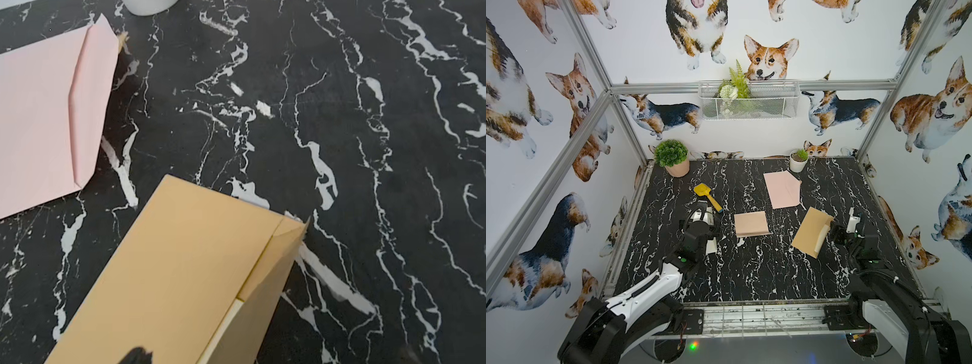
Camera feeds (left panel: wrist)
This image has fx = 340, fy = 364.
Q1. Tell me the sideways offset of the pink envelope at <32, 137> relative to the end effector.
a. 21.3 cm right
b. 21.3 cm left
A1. b

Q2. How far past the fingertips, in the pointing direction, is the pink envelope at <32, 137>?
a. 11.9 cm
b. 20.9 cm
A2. b

